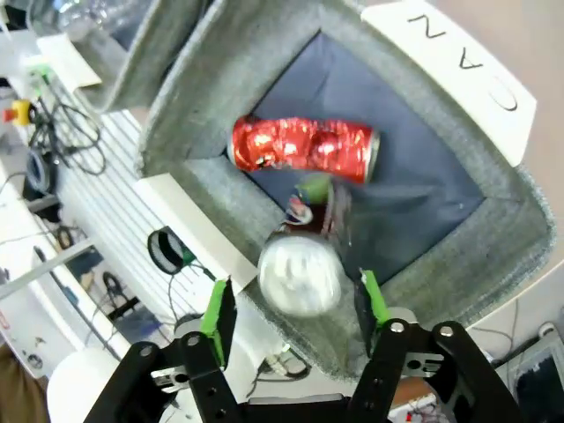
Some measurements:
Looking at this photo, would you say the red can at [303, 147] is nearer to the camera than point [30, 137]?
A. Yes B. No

A.

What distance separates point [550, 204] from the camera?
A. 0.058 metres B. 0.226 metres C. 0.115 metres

B.

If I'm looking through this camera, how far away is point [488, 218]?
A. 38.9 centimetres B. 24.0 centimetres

B.

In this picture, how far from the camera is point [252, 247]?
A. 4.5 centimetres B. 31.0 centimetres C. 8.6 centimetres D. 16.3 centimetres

B.

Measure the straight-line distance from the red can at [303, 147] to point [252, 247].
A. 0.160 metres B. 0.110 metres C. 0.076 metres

B.

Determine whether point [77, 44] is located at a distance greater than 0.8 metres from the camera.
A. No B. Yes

A.

